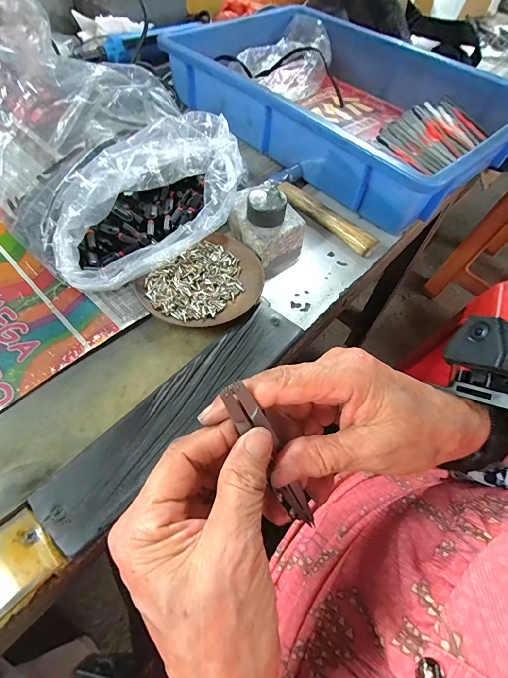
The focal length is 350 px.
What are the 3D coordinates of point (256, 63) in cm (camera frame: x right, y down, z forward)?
(0.3, -43.7, 56.3)

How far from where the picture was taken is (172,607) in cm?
13.2

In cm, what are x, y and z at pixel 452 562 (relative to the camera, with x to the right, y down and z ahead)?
(10.5, 11.9, 19.4)

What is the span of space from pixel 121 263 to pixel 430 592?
314 millimetres

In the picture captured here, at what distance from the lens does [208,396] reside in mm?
261

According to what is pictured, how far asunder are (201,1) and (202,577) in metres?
0.834

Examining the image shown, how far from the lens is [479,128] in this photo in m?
0.491

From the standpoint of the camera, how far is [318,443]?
0.182 m

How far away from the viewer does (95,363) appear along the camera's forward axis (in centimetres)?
27.6

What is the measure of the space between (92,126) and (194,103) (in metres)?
0.149

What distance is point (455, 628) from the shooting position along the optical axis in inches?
6.63

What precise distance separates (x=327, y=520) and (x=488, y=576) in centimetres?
12.8

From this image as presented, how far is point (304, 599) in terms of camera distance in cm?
24.5

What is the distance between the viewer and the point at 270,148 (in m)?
0.447

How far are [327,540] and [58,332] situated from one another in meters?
0.275

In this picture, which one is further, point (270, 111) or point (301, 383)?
point (270, 111)

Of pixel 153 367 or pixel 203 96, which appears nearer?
pixel 153 367

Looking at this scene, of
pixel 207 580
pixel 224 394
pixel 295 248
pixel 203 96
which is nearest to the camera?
pixel 207 580

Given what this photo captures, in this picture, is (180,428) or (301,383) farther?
(180,428)

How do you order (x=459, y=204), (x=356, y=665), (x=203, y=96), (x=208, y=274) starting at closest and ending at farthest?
(x=356, y=665)
(x=208, y=274)
(x=203, y=96)
(x=459, y=204)

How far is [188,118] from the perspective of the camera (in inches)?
14.28

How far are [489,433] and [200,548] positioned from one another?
16.5 cm

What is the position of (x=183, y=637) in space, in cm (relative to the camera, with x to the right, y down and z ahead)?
(-2.6, 11.0, 12.8)
